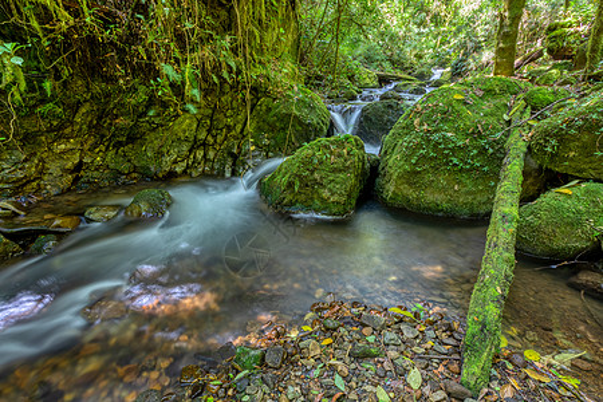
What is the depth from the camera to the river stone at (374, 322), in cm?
219.1
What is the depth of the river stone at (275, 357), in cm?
190.5
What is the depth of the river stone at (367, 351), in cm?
186.5
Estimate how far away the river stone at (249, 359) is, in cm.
192.7
